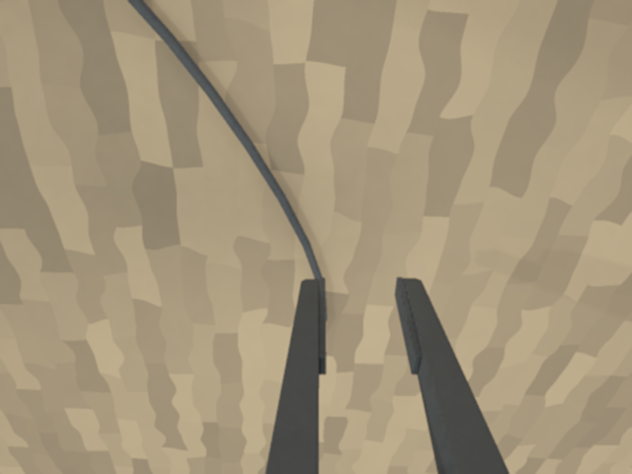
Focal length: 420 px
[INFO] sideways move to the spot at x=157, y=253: left by 3.0 inches
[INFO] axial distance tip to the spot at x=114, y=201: 1.8 inches
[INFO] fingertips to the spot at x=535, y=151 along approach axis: 1.8 inches
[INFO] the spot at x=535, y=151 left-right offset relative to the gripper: right by 2.4 inches
